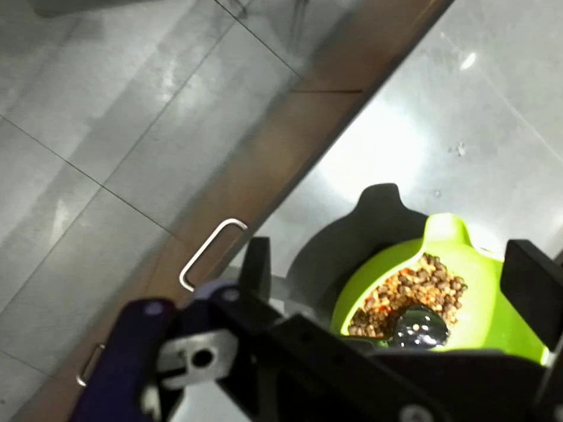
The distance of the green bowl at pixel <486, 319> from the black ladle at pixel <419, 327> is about 8.1 centimetres.
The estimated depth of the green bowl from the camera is 43.7 centimetres.
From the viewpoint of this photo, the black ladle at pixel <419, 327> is 40.8 centimetres away.
